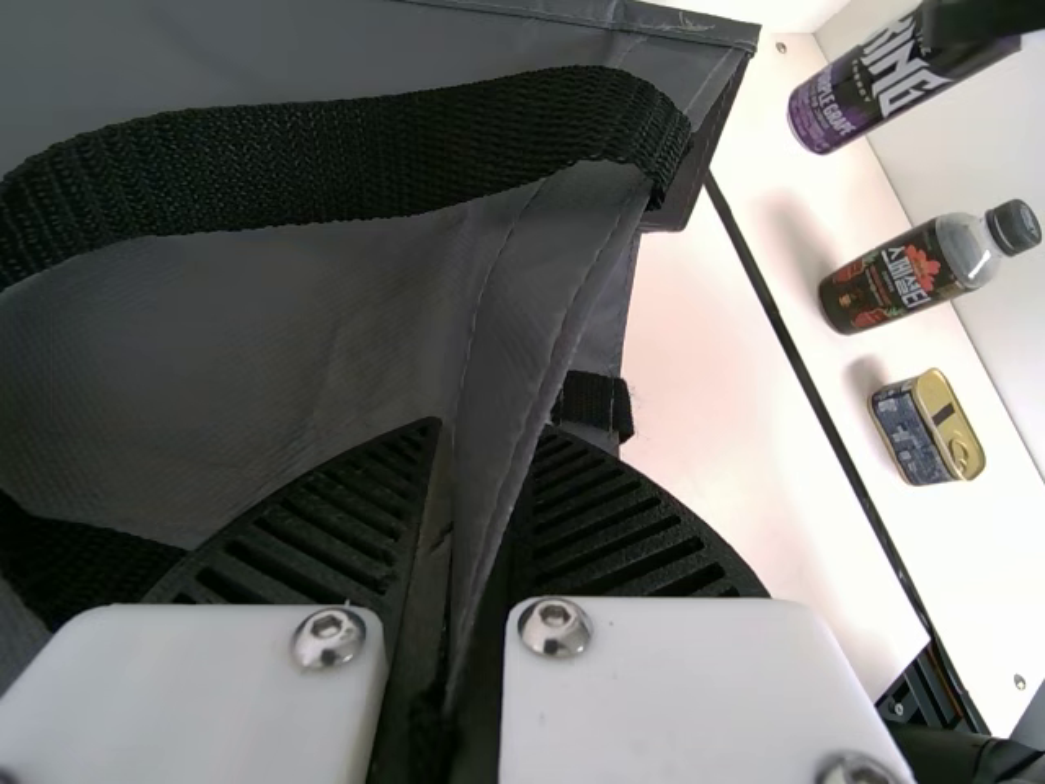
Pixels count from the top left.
the can at x=931, y=440 broader than 4.4 cm
Answer in JSON.
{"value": true}
